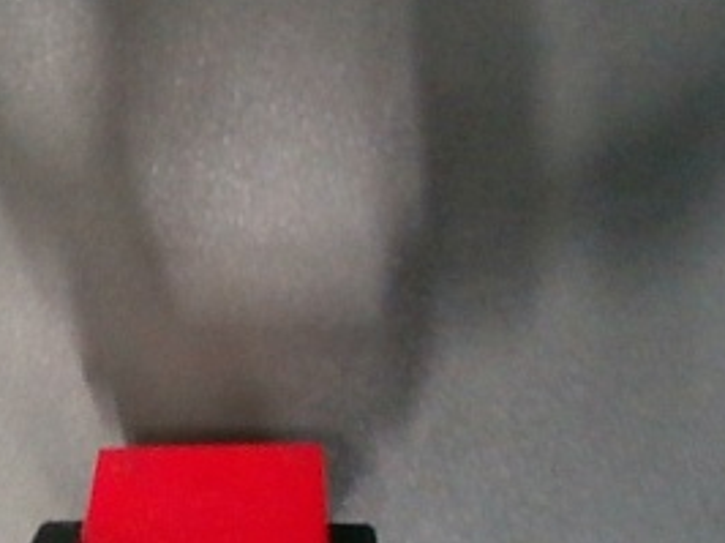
In the actual world, point (x=366, y=399) is how far from point (x=611, y=339) in cm?
Answer: 3.7 centimeters
Given 9 centimeters, is point (x=451, y=105) nearer the camera than that?
Answer: No
Depth to point (x=366, y=399), please. Give it in cm.
Answer: 16.2 centimeters
I need to know: is point (x=611, y=339) over 10 centimeters from the camera?
Answer: Yes
